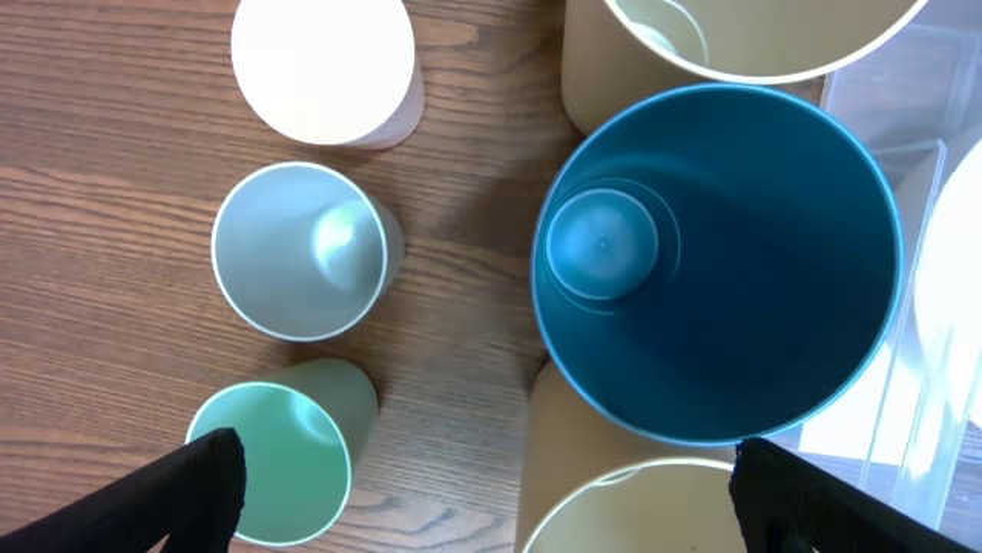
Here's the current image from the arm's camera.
Q1. To stack the big blue cup seen at (x=717, y=261) on top of the mint cup seen at (x=301, y=417), which way across the picture must the big blue cup seen at (x=717, y=261) be moved, right or left?
[1] right
[2] left
A1. 2

Q2. Suppose the frame were flipped horizontally; would the mint cup seen at (x=301, y=417) then be leftward of the big blue cup seen at (x=717, y=261)?
[1] no
[2] yes
A2. 1

